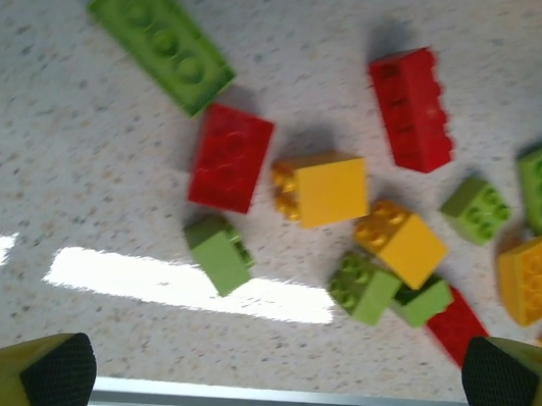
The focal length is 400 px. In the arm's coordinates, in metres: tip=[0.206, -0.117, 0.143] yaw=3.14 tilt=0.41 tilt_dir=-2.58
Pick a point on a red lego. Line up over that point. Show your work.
Red lego: pixel (235, 138)
Spot straight below the gripper: (198, 222)
Offset right in the picture ≈ 0.019 m
Offset up in the picture ≈ 0.041 m
Picture right, in the arm's axes = (cos(yaw), sin(yaw)) = (cos(3.14), sin(3.14)) = (-1.000, 0.002)
Picture up, in the arm's axes = (-sin(yaw), cos(yaw)) = (-0.002, -1.000)
Move = offset right × picture right + offset up × picture up = 0.019 × (-1.000, 0.002) + 0.041 × (-0.002, -1.000) = (-0.019, -0.041) m
Goal = tip + move = (0.206, -0.117) + (-0.019, -0.041) = (0.187, -0.158) m
Distance to move = √((-0.019)² + (-0.041)²) = 0.045 m
Already lined up (within 0.02 m)? 0.045 ≥ 0.02, so no
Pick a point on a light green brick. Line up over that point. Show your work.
Light green brick: pixel (218, 251)
Spot straight below the gripper: (198, 222)
Offset right in the picture ≈ 0.007 m
Offset up in the picture ≈ -0.011 m
Picture right, in the arm's axes = (cos(yaw), sin(yaw)) = (cos(3.14), sin(3.14)) = (-1.000, 0.002)
Picture up, in the arm's axes = (-sin(yaw), cos(yaw)) = (-0.002, -1.000)
Move = offset right × picture right + offset up × picture up = 0.007 × (-1.000, 0.002) + (-0.011) × (-0.002, -1.000) = (-0.007, 0.011) m
Goal = tip + move = (0.206, -0.117) + (-0.007, 0.011) = (0.199, -0.106) m
Distance to move = √((-0.007)² + 0.011²) = 0.013 m
Already lined up (within 0.02 m)? 0.013 < 0.02, so yes
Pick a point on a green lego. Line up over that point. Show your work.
Green lego: pixel (135, 8)
Spot straight below the gripper: (198, 222)
Offset right in the picture ≈ -0.022 m
Offset up in the picture ≈ 0.098 m
Picture right, in the arm's axes = (cos(yaw), sin(yaw)) = (cos(3.14), sin(3.14)) = (-1.000, 0.002)
Picture up, in the arm's axes = (-sin(yaw), cos(yaw)) = (-0.002, -1.000)
Move = offset right × picture right + offset up × picture up = -0.022 × (-1.000, 0.002) + 0.098 × (-0.002, -1.000) = (0.022, -0.098) m
Goal = tip + move = (0.206, -0.117) + (0.022, -0.098) = (0.228, -0.215) m
Distance to move = √(0.022² + (-0.098)²) = 0.100 m
Already lined up (within 0.02 m)? 0.100 ≥ 0.02, so no
